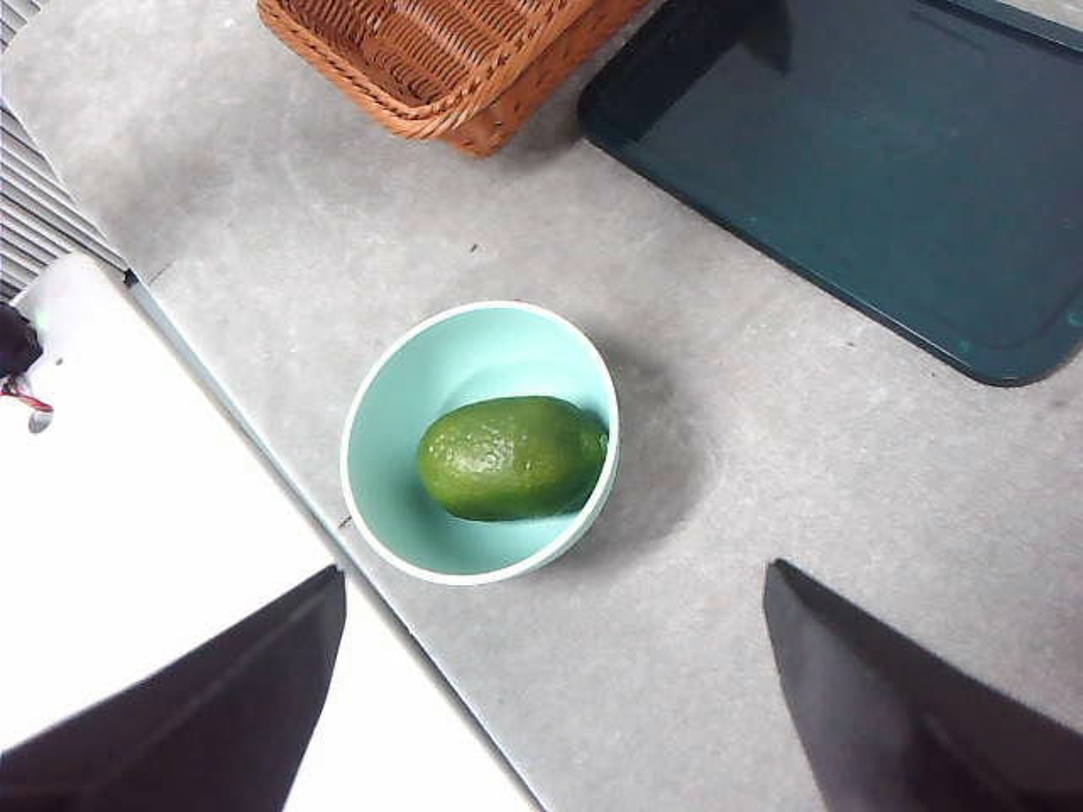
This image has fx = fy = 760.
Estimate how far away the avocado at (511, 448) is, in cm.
31.8
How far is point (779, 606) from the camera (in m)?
0.114
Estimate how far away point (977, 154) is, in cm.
34.0
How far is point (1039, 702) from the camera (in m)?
0.266
